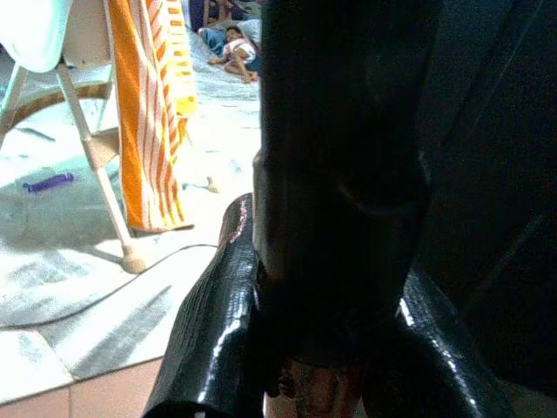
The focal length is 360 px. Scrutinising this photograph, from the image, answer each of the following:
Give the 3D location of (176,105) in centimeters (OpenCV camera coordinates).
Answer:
(-34.0, -32.3, 113.9)

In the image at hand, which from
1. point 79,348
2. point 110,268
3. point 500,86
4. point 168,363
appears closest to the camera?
point 168,363

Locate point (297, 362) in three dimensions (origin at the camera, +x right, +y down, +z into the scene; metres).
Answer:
(0.003, 0.028, 0.063)

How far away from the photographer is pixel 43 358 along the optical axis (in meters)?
0.821

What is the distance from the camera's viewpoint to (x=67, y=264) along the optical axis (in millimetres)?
1035

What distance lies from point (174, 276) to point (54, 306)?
12.18 inches

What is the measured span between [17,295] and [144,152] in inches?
19.51

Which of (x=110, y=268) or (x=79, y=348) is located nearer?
(x=79, y=348)

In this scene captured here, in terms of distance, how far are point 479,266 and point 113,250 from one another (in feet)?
3.364

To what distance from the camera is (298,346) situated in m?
0.061

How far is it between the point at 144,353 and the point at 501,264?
87.7 cm

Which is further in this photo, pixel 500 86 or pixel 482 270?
pixel 482 270

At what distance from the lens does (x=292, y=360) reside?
6.3 centimetres

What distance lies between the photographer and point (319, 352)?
6.1 cm

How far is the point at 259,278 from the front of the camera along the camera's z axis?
0.061 meters

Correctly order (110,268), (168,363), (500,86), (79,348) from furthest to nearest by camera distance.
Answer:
(110,268), (79,348), (500,86), (168,363)

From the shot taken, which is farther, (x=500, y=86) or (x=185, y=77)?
(x=185, y=77)

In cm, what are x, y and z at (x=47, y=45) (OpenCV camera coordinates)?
(-56.4, -38.6, 85.5)

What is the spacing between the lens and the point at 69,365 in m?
0.819

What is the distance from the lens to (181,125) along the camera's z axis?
1.193 m

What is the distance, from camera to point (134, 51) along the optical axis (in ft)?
2.894

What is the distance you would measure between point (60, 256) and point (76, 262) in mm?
54

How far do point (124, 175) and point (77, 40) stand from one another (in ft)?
1.192
